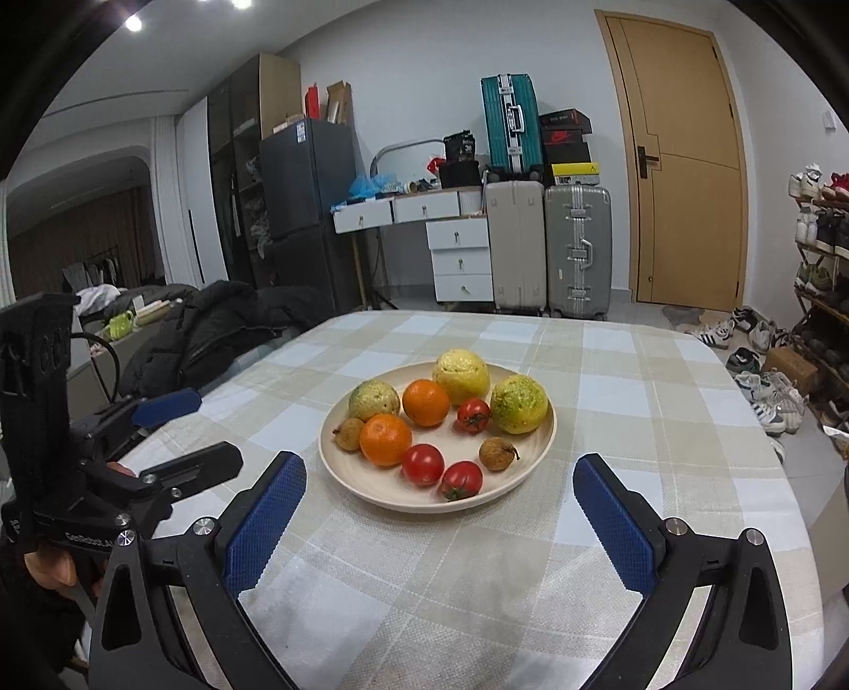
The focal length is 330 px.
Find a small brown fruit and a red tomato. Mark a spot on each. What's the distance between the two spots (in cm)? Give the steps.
Small brown fruit: pixel (496, 454), depth ≈ 22.1 cm
Red tomato: pixel (423, 465), depth ≈ 21.4 cm
Difference across the image ≈ 5.2 cm
Depth difference = 22.1 − 21.4 = 0.7 cm
Distance = √(difference across the image² + depth difference²) = √(5.2² + 0.7²) = 5.2 cm
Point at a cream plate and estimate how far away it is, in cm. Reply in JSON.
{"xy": [381, 487], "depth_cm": 22.8}
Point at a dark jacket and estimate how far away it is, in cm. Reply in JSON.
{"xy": [225, 319], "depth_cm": 69.2}
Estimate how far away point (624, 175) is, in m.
1.53
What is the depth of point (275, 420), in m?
0.33
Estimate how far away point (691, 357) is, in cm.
34.8
